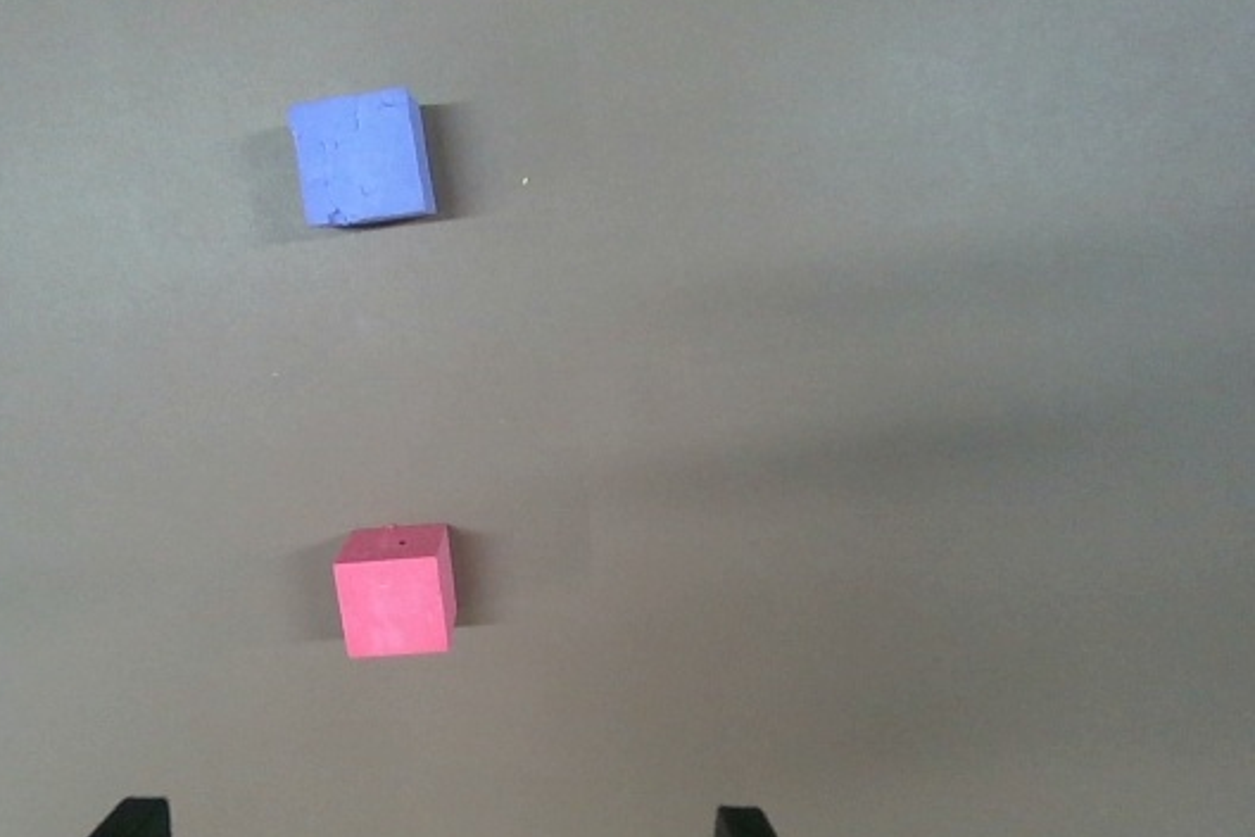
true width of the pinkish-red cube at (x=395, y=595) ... 7 centimeters
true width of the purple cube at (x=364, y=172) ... 6 centimeters
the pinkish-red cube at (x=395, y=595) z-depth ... 53 centimeters
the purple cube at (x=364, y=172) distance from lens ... 46 centimeters
